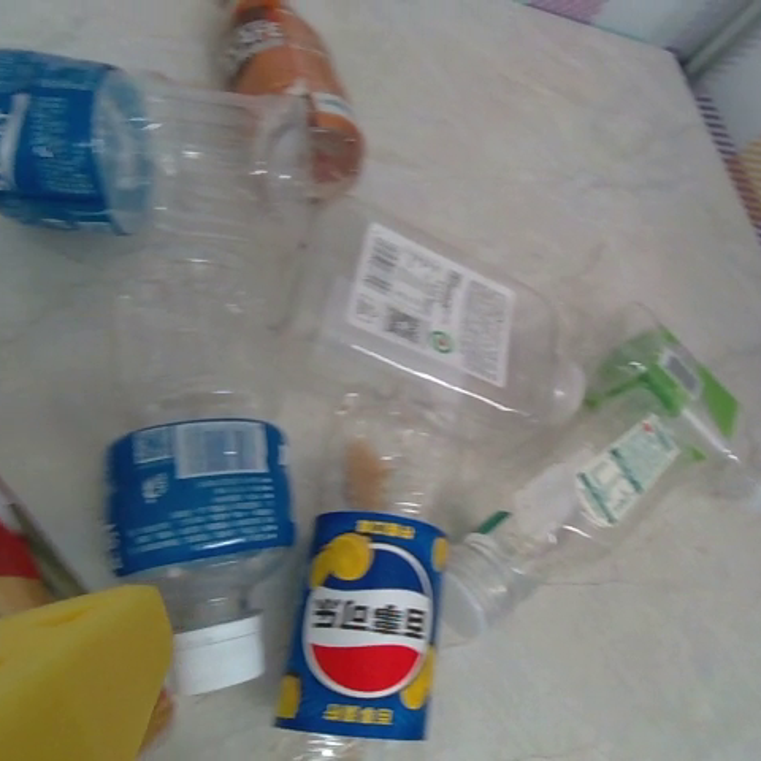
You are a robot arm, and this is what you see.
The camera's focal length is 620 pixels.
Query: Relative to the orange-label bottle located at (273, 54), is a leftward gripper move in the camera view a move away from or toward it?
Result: Toward.
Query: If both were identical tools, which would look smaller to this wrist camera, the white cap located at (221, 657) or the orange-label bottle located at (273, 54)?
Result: The orange-label bottle.
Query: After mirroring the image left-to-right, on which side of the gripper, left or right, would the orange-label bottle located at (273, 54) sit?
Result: Right.
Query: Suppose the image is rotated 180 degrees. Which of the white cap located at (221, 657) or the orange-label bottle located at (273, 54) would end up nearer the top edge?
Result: The white cap.
